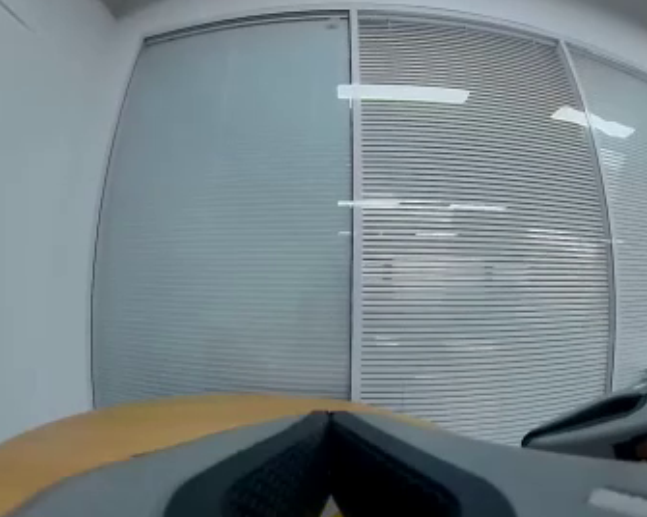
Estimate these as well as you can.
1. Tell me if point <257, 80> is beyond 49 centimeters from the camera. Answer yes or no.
Yes
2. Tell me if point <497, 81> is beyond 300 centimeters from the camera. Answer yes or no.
No
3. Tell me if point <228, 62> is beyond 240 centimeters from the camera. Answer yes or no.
No
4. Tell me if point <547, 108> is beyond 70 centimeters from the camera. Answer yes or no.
Yes
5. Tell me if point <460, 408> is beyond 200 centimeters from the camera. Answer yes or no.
No
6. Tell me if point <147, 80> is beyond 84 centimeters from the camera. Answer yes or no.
Yes
